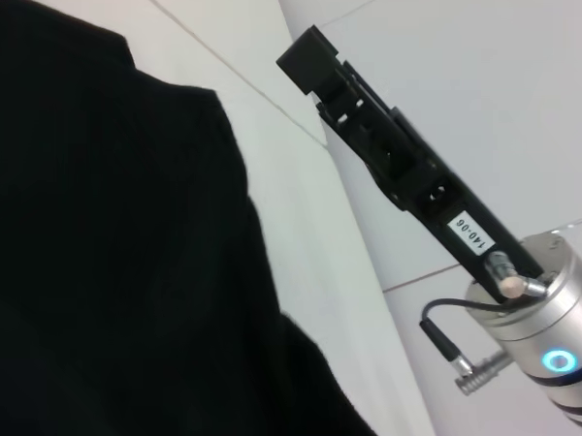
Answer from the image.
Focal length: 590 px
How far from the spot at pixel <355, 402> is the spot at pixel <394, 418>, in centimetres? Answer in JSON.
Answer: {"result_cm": 11.0}
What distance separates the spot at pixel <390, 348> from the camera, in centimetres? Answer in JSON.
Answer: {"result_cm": 66.4}
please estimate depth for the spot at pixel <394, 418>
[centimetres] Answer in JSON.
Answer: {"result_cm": 56.9}
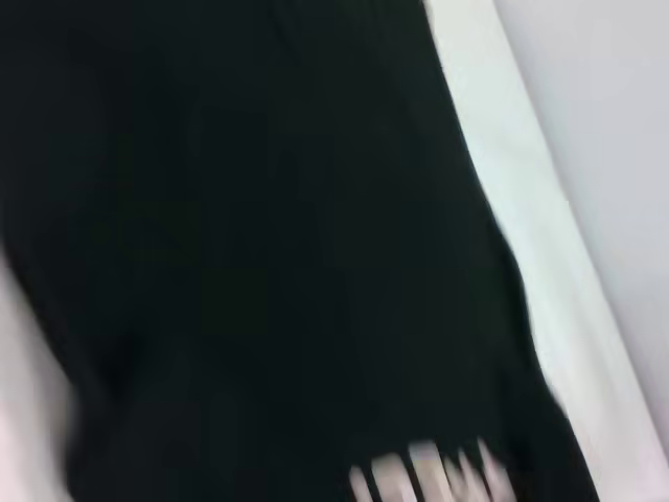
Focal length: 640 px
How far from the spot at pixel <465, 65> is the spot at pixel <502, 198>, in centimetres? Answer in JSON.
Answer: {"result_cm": 18.1}
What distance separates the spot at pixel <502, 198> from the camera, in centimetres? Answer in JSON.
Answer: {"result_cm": 71.1}
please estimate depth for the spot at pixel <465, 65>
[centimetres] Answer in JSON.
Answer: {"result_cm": 77.7}
